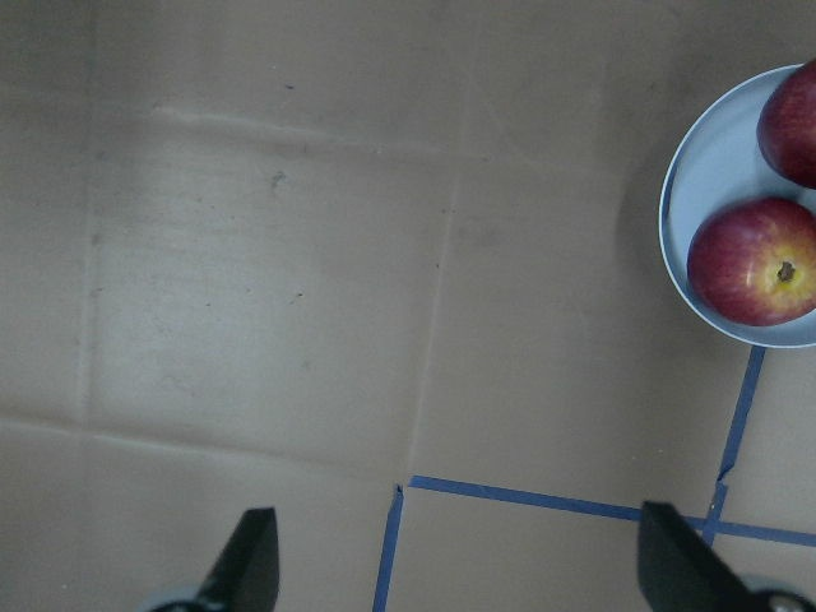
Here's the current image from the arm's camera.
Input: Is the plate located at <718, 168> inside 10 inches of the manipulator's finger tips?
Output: No
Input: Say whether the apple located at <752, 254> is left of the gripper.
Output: No
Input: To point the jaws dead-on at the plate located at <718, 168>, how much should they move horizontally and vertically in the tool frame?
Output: Right by 192 millimeters, then up by 126 millimeters
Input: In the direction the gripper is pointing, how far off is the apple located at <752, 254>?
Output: Around 193 millimeters
